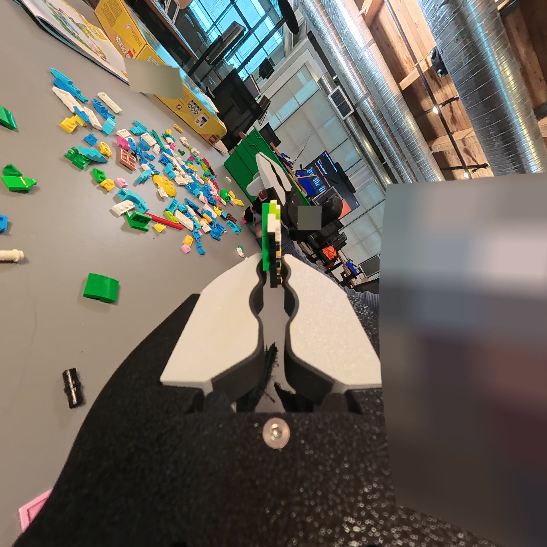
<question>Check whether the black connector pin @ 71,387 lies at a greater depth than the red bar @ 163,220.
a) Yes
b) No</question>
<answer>b)</answer>
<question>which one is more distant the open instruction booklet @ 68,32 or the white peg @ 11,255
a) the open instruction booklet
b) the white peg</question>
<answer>a)</answer>
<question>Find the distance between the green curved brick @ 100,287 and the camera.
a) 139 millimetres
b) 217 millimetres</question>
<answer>a)</answer>
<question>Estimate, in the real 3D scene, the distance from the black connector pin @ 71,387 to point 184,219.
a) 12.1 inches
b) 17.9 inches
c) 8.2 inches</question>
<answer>c)</answer>
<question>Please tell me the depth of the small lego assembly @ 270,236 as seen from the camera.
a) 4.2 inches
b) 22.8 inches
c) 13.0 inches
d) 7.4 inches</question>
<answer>a)</answer>
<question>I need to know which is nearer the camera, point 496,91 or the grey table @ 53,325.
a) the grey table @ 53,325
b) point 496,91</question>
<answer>a)</answer>
